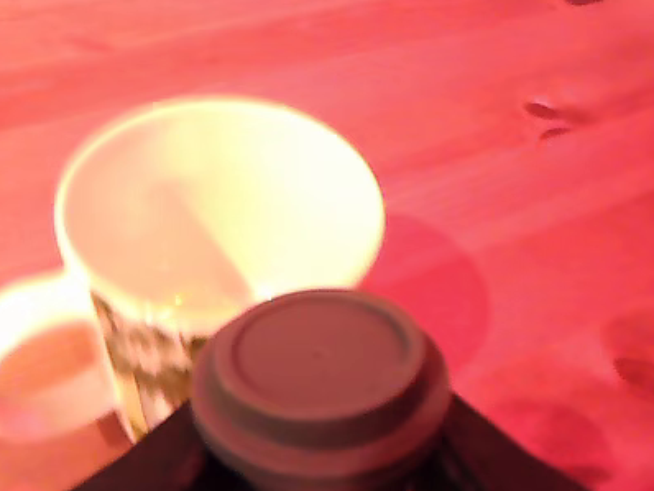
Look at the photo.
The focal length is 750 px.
(1) How much distance separates the camera from the patterned cup at (209, 253)?
Solution: About 24.7 cm from the camera.
(2) Need depth of the table at (612, 196) from the camera.
Solution: Roughly 32.7 cm.
(3) For this image, determine the depth of the spot at pixel (148, 371).
Solution: Roughly 17.4 cm from the viewpoint.
(4) Looking at this photo, what's the depth of the spot at pixel (359, 94)?
Solution: Depth: 35.9 cm.
